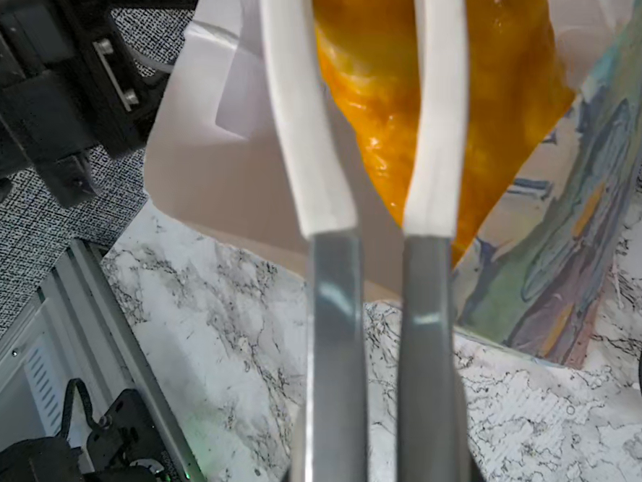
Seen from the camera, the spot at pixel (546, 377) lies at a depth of 32 centimeters.
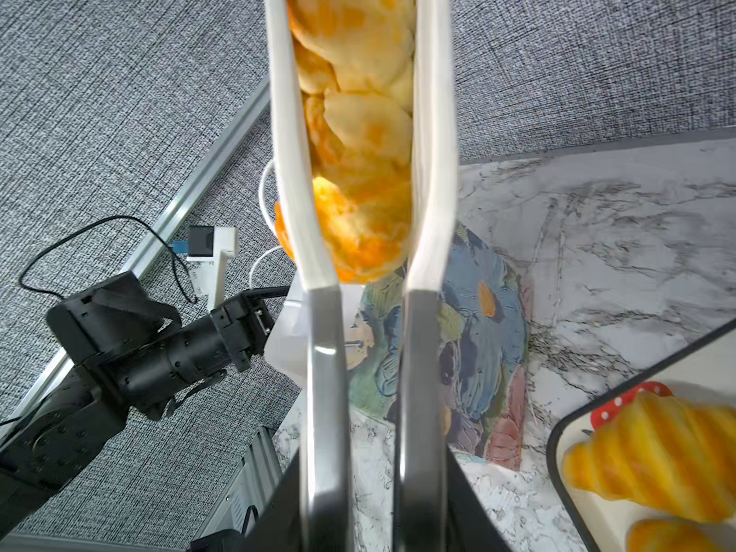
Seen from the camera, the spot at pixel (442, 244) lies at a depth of 7 centimeters.
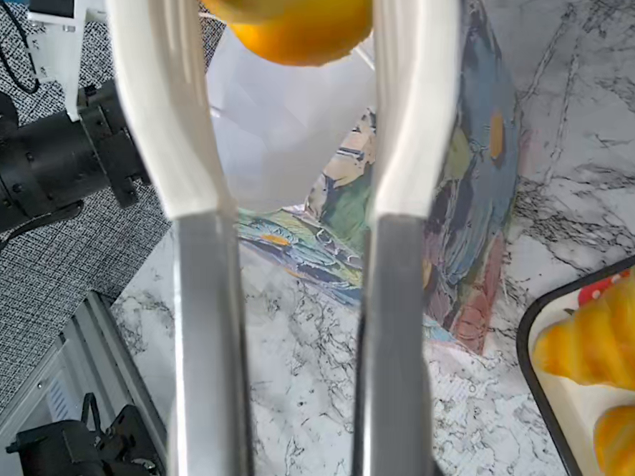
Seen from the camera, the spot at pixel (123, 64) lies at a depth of 6 centimeters.
